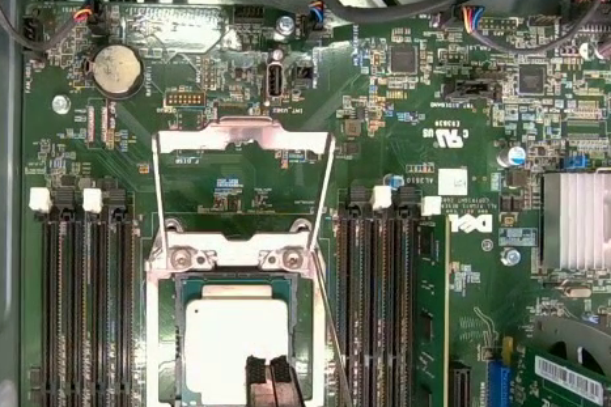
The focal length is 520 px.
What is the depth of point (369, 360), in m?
0.224
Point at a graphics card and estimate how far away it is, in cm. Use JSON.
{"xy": [589, 406], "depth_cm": 17.4}
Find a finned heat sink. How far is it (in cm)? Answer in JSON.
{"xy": [598, 221], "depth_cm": 21.9}
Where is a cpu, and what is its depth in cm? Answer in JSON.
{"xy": [236, 342], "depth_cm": 21.6}
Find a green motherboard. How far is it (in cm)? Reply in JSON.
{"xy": [217, 64], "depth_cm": 22.4}
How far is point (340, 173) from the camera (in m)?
0.227
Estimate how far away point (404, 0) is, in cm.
24.1
